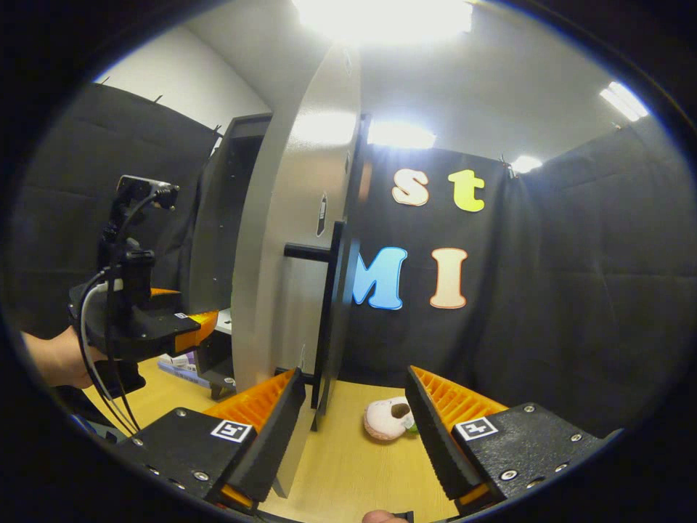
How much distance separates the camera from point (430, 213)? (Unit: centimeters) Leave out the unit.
100

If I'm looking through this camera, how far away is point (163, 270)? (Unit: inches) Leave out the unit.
32

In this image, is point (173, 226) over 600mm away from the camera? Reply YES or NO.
YES

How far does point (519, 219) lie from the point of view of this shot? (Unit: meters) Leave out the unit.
0.85

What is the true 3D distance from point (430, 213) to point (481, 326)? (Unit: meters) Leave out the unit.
0.63

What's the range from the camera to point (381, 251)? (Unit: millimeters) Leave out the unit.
953

